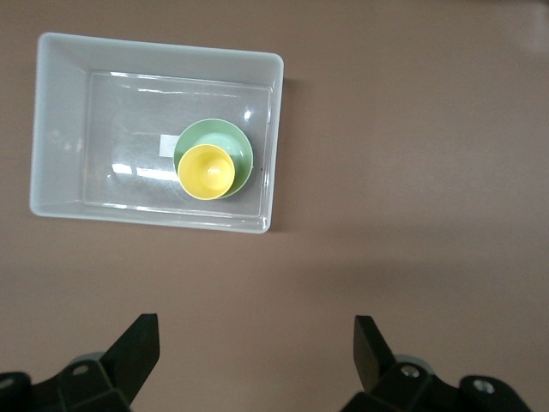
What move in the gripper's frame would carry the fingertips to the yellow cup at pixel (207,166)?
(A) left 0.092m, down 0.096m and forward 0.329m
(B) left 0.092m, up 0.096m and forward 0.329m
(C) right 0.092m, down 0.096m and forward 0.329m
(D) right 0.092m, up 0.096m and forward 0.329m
(B) left 0.092m, up 0.096m and forward 0.329m
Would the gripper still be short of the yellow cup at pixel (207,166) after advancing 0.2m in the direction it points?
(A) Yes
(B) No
(A) Yes
